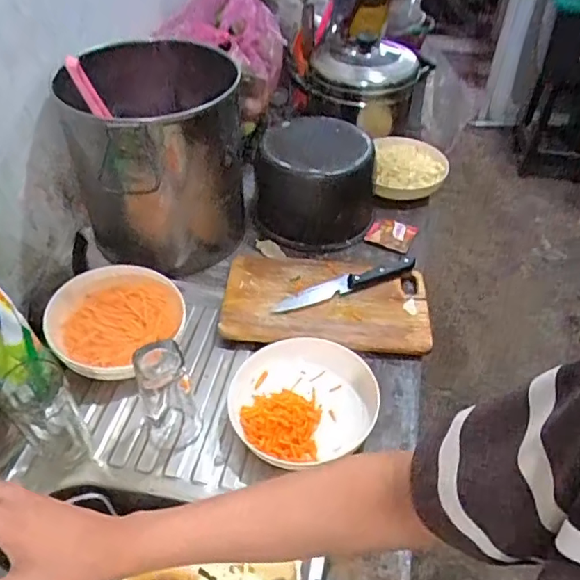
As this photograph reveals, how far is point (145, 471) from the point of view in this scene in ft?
2.191

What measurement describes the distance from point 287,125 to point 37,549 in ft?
2.669

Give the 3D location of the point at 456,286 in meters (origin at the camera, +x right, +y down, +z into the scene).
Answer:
(0.660, -0.015, 2.172)

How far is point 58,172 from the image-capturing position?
0.886 m

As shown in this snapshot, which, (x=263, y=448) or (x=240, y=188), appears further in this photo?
(x=240, y=188)

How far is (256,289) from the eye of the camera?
0.877 metres

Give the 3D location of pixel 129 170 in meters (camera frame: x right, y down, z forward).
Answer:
(-0.227, -0.168, 0.775)

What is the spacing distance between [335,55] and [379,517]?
3.659ft

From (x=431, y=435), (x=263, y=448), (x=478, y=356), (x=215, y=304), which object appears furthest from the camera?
(x=478, y=356)

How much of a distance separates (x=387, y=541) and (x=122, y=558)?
0.196m

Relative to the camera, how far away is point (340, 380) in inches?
29.69

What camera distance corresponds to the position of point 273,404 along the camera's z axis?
70.7cm

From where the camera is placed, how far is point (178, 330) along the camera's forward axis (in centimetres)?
77.6

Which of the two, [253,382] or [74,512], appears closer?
[74,512]

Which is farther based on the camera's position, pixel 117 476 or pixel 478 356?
pixel 478 356

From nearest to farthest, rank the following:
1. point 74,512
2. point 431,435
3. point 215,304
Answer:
1. point 431,435
2. point 74,512
3. point 215,304

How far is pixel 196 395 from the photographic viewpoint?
0.754 meters

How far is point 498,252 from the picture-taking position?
2.346 metres

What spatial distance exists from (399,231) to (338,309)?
23.7 cm

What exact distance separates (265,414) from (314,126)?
554 millimetres

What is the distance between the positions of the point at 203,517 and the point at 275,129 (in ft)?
2.634

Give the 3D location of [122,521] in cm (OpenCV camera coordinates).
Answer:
(-12.8, 17.7, 42.1)

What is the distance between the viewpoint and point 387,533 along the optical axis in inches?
16.05
